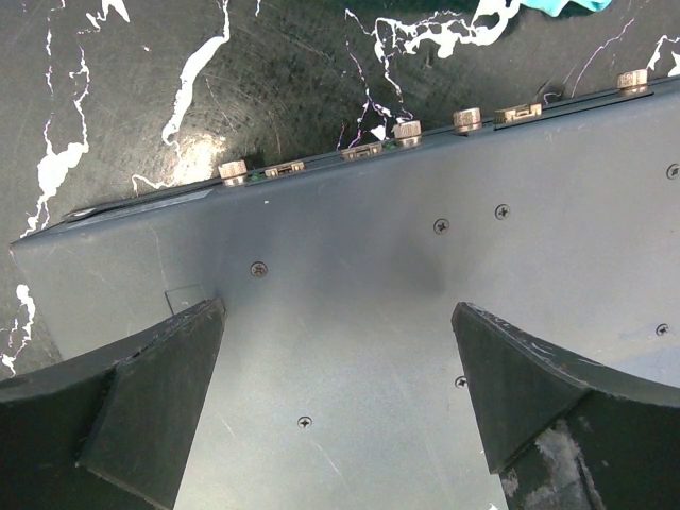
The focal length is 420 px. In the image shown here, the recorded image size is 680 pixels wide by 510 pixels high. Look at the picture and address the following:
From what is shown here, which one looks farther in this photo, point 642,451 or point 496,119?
point 496,119

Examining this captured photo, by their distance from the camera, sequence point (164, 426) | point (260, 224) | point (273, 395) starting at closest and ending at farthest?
point (164, 426)
point (260, 224)
point (273, 395)

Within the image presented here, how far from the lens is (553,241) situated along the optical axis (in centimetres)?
15.6

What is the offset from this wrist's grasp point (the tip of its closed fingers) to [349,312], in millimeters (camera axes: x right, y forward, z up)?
(5, 6, -1)

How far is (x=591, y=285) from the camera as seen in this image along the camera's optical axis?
164mm

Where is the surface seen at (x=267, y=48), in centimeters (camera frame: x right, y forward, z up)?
(-3.0, 16.7, 8.6)

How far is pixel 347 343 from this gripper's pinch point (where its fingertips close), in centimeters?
1.7

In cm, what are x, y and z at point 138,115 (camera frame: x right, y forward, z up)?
(-8.4, 17.0, 5.9)

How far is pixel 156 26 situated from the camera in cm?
16.1

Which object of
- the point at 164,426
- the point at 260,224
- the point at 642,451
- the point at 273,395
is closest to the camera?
the point at 642,451

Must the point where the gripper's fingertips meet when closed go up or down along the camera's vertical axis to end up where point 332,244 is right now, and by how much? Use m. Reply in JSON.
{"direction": "up", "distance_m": 0.024}

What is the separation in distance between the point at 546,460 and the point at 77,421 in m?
0.090

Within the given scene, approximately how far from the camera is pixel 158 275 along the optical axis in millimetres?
144

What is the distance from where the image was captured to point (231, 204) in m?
0.138

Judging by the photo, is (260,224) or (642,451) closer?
(642,451)

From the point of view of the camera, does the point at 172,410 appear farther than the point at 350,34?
No

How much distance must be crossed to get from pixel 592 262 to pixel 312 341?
113mm

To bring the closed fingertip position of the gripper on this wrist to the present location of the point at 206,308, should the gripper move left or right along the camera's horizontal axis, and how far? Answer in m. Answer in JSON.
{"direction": "left", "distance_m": 0.043}

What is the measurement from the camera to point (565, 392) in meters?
0.079

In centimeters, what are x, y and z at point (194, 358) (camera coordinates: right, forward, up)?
(-4.5, 12.6, -3.0)

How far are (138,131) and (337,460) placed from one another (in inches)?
6.38

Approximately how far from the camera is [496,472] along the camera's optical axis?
11.1 cm

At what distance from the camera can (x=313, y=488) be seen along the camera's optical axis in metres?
0.178

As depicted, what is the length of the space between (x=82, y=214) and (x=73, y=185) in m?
0.016

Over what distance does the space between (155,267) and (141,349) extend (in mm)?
55

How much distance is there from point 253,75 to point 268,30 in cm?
1.9

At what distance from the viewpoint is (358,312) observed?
156 mm
